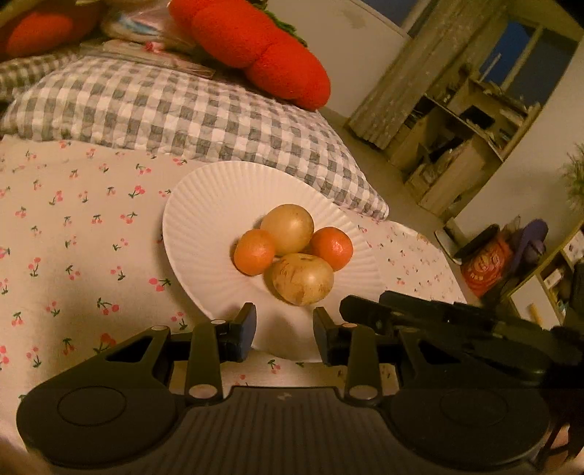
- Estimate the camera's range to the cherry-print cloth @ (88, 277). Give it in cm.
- About 17.0cm.
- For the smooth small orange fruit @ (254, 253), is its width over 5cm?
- No.
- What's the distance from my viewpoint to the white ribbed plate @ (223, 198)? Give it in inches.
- About 9.8in.
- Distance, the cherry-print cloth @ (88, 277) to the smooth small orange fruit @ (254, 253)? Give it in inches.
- About 5.4in.
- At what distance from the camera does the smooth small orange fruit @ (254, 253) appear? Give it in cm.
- About 21.3cm.
